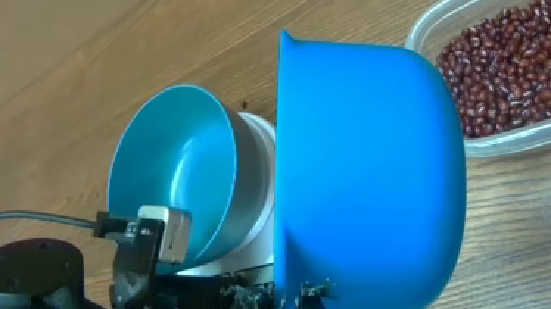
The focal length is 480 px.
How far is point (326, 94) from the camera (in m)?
0.10
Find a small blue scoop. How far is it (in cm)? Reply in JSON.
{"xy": [370, 140], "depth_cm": 9.2}
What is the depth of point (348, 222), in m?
0.09
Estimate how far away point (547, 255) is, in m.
0.32
